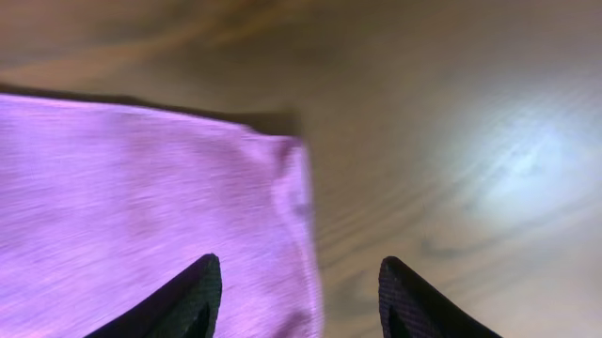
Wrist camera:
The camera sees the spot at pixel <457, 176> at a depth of 239 mm.
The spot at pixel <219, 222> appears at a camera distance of 193 mm.
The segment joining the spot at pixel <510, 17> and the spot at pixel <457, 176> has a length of 125 mm.
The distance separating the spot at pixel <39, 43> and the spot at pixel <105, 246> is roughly 111 mm.
